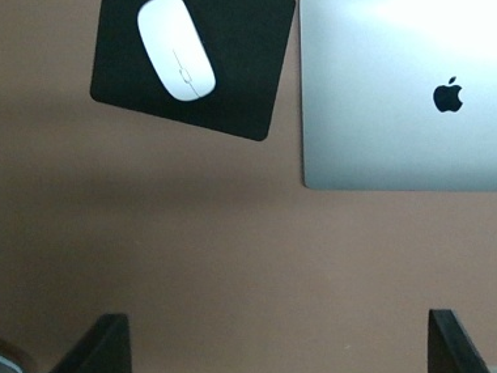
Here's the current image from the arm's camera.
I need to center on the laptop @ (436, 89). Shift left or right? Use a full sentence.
To bring the tool in line with the laptop @ (436, 89), nudge it right.

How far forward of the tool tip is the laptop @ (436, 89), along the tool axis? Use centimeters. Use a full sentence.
For the fingertips to be even with the laptop @ (436, 89), the arm must advance 37.4 cm.

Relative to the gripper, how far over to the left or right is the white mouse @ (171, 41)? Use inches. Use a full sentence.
Centering the tool tip on the white mouse @ (171, 41) calls for a sideways translation of 5.4 in to the left.

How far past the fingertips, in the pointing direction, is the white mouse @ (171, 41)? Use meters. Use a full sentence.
Moving straight along its axis, the tool tip reaches the level of the white mouse @ (171, 41) after 0.373 m.

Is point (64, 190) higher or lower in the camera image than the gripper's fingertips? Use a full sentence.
In the camera image, point (64, 190) appears higher than the gripper's fingertips.

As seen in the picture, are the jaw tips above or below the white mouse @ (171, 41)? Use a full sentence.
The jaw tips appear below the white mouse @ (171, 41) in the picture.

